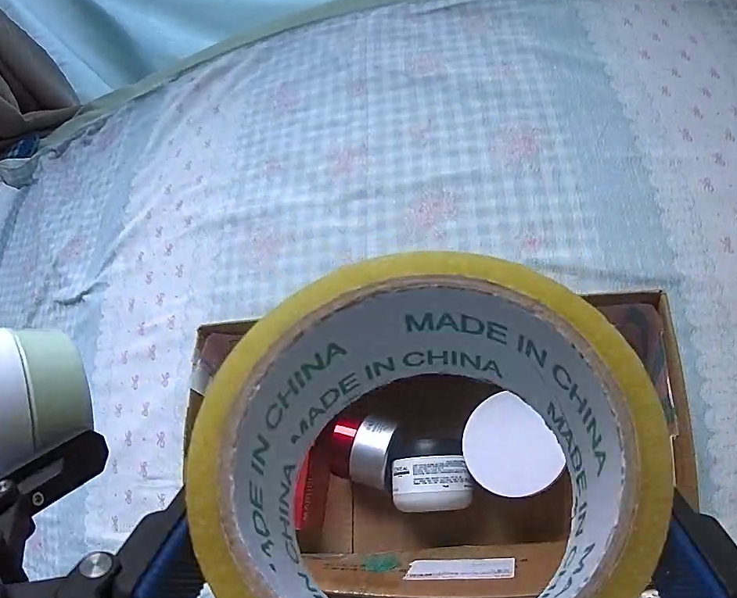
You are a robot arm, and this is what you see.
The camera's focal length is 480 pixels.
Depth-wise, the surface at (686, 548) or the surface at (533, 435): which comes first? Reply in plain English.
Of the surface at (686, 548) and the surface at (533, 435), the one in front from the camera's view is the surface at (686, 548).
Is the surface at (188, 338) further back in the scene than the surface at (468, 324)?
yes
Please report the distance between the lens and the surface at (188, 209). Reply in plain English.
The camera's distance to the surface at (188, 209) comes out to 523 mm.
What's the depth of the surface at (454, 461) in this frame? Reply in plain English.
In camera coordinates, the surface at (454, 461) has a depth of 287 mm.
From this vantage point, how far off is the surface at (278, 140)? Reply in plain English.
Measured from the camera, the surface at (278, 140) is 514 mm away.
